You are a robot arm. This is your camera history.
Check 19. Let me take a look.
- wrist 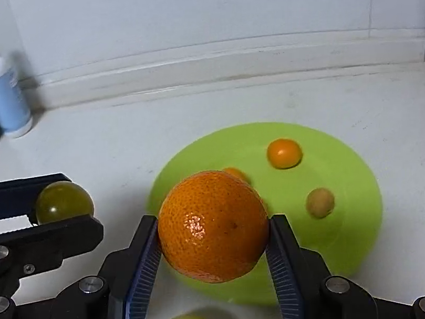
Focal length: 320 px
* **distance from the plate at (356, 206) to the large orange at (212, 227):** 219 millimeters.
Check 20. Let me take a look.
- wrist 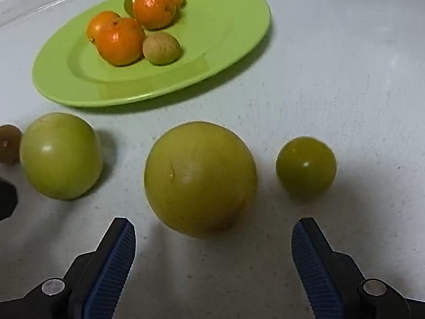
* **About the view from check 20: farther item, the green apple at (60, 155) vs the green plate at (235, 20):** The green plate.
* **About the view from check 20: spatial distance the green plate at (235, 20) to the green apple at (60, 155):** 188 millimeters.
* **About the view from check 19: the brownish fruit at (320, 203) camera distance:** 271 millimeters.
